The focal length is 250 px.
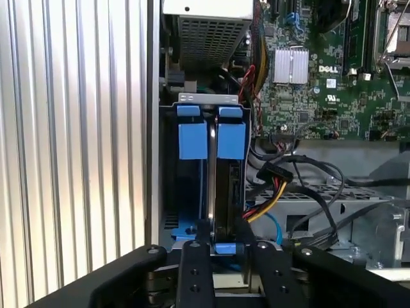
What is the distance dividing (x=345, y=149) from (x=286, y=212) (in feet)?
0.54

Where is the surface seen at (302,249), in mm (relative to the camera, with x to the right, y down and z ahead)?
(42, 40, 109)

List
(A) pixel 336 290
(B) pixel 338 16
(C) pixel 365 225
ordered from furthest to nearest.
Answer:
(B) pixel 338 16 → (C) pixel 365 225 → (A) pixel 336 290

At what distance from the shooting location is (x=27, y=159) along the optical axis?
1.100ft

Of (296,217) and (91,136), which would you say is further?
(91,136)

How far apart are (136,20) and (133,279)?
13.12 inches

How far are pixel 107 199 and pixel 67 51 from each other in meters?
0.20

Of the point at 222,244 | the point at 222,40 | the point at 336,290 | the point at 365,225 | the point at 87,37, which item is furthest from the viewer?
the point at 87,37

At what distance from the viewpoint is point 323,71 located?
331mm

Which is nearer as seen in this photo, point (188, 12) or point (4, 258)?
point (188, 12)

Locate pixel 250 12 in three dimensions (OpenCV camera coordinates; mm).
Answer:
(31, -100, 174)

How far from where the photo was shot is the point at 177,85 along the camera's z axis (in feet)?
0.68

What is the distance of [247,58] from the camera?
31.4 centimetres

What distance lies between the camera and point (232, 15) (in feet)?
0.57

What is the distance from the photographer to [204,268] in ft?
0.31

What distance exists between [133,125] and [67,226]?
169 millimetres

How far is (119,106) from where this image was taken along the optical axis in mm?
341

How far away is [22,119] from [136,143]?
15.2cm

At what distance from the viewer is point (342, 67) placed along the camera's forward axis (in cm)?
33.2

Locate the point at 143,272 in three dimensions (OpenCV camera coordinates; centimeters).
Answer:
(-2.5, 4.7, 10.2)

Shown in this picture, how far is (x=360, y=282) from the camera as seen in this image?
0.08 m

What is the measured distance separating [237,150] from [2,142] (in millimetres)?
323

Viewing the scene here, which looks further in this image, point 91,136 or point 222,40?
point 91,136
